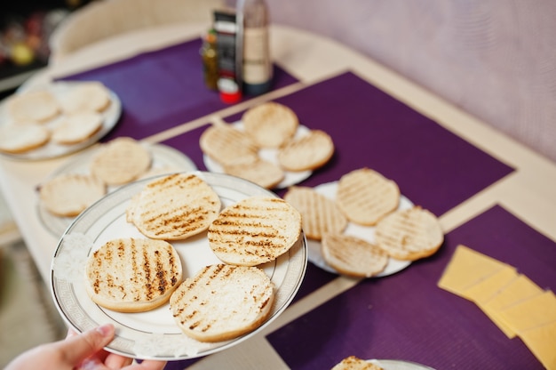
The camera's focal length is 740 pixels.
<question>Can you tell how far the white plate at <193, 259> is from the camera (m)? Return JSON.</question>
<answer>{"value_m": 0.779}</answer>
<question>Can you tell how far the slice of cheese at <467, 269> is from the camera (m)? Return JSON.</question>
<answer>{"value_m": 0.905}</answer>
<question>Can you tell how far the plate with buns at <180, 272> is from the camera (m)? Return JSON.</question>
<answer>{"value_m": 0.749}</answer>
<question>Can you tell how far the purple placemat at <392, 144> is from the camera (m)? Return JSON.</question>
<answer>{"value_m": 1.119}</answer>
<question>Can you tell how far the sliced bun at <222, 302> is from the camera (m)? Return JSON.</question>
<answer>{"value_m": 0.730}</answer>
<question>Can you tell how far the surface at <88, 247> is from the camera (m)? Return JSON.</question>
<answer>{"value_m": 0.772}</answer>
